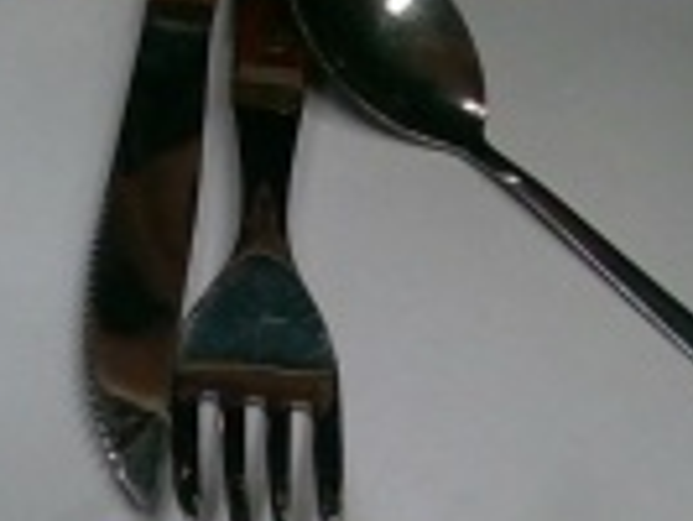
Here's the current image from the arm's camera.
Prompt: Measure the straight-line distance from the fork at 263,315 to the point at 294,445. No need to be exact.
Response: ~2 cm

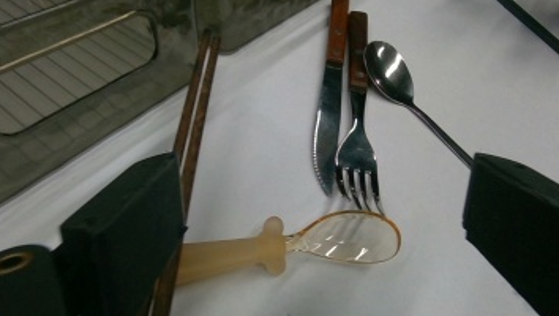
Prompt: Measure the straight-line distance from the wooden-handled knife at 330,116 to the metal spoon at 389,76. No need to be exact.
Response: ~6 cm

